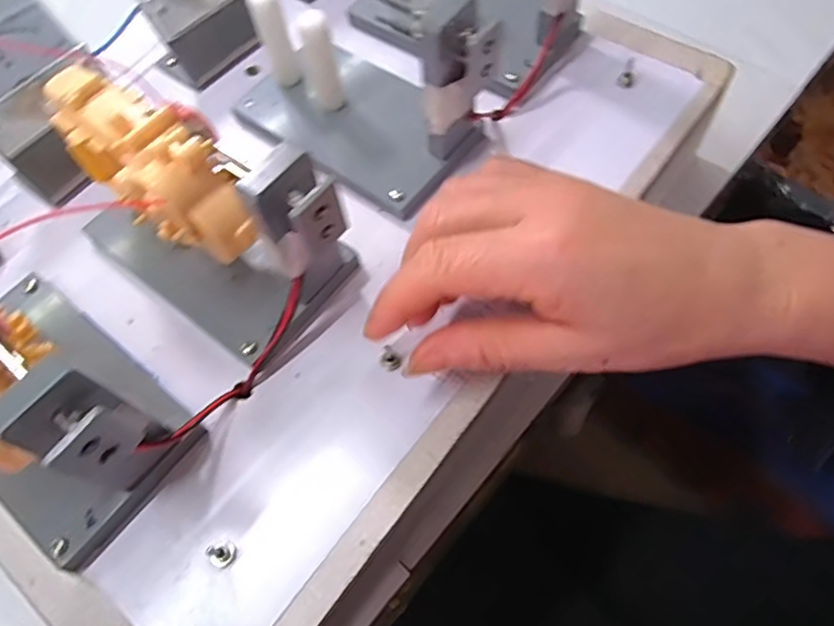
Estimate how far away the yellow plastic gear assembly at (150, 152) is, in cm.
22.7
